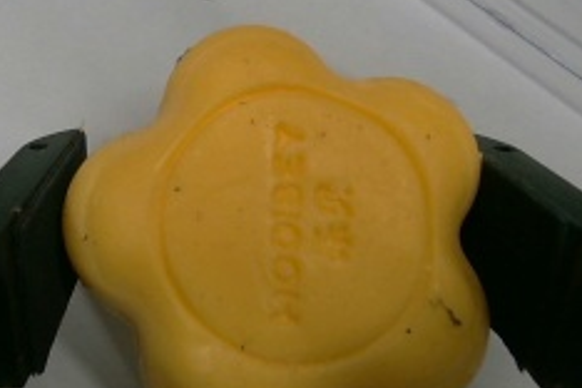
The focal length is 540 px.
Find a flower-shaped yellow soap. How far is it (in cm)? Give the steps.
Location: (264, 215)
Edge pixels: (68, 245), (458, 226)
Apparent size = √((458 - 68)² + (245 - 226)²) = 390 px
Real size ≈ 5.2 cm
Distance from the camera = focal length × real size / apparent size = 540 × 5.2 / 390 = 7.2 cm
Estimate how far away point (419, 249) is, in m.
0.07
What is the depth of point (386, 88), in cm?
7.5
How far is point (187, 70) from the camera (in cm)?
7.5
